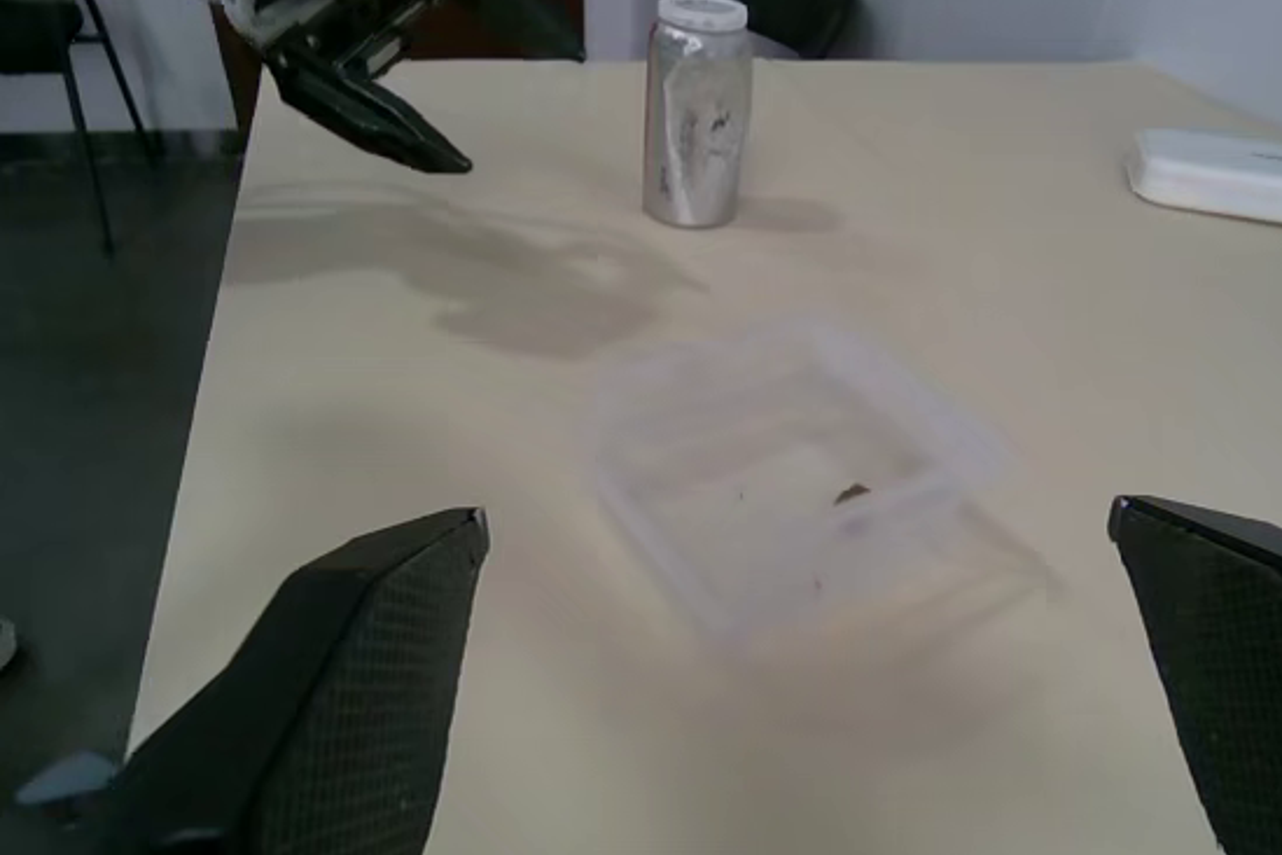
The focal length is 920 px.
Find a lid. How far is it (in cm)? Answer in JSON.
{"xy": [692, 10], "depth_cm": 43.7}
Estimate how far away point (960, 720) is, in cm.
25.3
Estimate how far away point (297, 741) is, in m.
0.060
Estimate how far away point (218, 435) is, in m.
0.325
